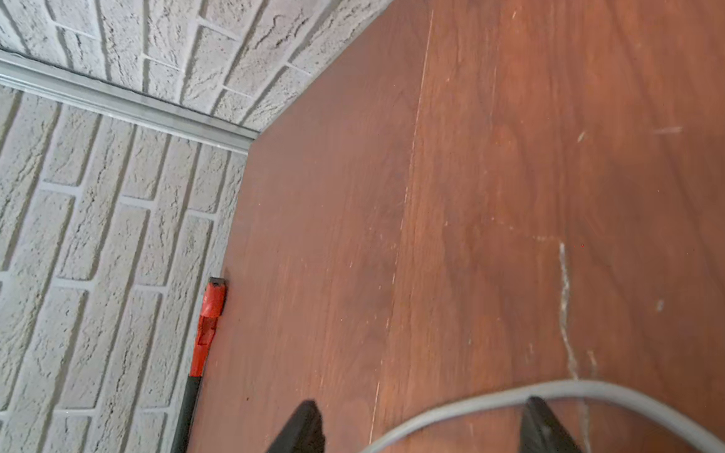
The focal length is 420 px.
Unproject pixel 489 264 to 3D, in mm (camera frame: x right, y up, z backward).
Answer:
(44, -12, -143)

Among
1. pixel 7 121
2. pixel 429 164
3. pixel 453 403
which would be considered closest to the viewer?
pixel 453 403

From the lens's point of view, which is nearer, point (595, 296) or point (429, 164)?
point (595, 296)

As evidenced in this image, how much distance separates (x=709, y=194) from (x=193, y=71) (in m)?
0.596

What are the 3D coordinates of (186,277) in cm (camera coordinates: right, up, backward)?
(-27.3, -7.1, -72.9)

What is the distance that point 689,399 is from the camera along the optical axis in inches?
3.23

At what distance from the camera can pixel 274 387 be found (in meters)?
0.329

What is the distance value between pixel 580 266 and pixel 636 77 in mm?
51

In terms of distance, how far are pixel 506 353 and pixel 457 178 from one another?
0.224 ft

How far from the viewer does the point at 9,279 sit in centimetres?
63.9

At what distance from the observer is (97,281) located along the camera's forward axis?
679 mm

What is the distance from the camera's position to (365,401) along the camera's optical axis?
0.667 feet

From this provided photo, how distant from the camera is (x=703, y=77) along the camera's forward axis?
0.087 metres

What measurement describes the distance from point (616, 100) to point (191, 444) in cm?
60.0

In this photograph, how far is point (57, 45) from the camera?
58.2 cm

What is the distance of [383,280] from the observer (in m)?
0.210

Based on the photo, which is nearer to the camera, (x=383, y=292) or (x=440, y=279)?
(x=440, y=279)
